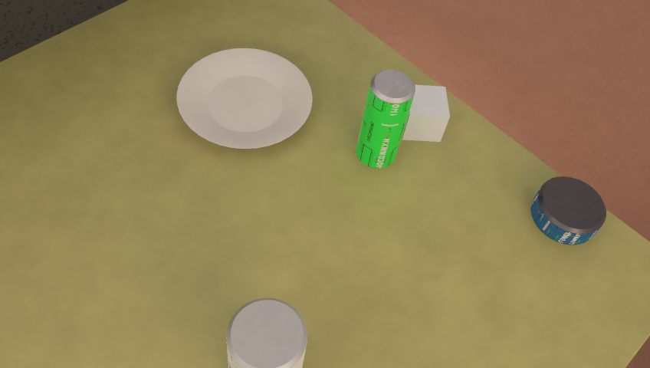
camera-to-point at (x=537, y=218) distance (meters) = 0.814
the plate at (x=244, y=98) distance from viewpoint (meters) = 0.895
the can at (x=568, y=210) camera distance (meters) = 0.800
